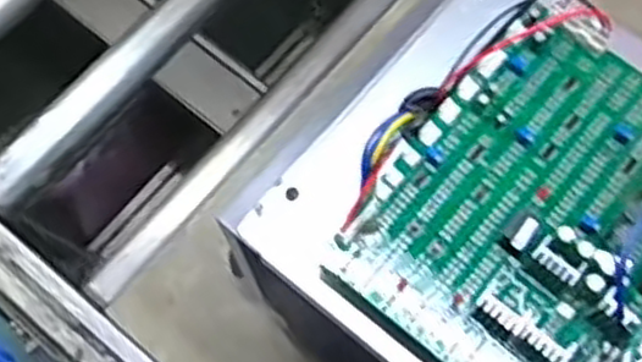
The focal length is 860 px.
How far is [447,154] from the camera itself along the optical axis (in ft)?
1.61

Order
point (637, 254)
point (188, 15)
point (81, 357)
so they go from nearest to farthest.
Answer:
point (637, 254), point (81, 357), point (188, 15)

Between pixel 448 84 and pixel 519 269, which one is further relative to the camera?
pixel 448 84

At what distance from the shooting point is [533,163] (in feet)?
1.60

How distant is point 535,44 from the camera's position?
508 millimetres

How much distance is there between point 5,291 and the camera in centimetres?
74.0

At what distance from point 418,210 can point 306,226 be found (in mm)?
65

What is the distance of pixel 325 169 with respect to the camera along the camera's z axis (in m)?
0.51

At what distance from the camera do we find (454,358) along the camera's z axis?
45.9cm

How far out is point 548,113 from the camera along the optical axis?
0.50 metres

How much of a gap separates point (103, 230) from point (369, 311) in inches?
34.52

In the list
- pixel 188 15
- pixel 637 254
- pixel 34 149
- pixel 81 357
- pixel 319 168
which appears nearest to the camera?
pixel 637 254

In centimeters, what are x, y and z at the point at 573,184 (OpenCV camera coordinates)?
(14.4, 0.2, 48.3)

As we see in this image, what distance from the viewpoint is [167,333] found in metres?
0.73

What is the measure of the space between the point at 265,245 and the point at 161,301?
0.908 ft

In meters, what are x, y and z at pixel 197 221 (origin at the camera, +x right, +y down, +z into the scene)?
(-0.110, 0.036, 0.770)

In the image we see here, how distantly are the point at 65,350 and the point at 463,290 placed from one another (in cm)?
39.8

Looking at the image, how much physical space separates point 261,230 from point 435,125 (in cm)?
11.7

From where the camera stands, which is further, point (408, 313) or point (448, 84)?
point (448, 84)

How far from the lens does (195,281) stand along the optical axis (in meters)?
0.75

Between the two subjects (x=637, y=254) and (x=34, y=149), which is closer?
(x=637, y=254)

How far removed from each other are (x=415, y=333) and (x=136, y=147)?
0.91 m

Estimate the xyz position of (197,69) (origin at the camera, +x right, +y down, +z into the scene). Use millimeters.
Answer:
(-150, -136, 1053)
